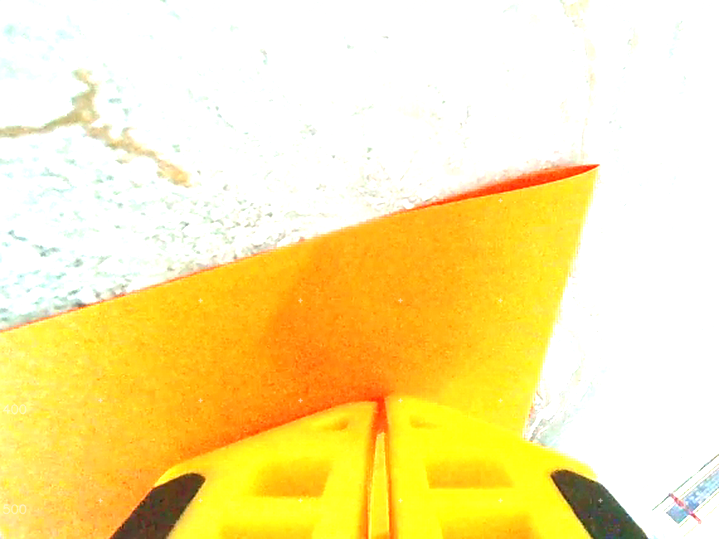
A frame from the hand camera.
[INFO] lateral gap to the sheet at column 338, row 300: Left by 0.5 cm
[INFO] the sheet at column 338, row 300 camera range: 7.2 cm
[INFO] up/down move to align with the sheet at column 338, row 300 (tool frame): Up by 3.2 cm
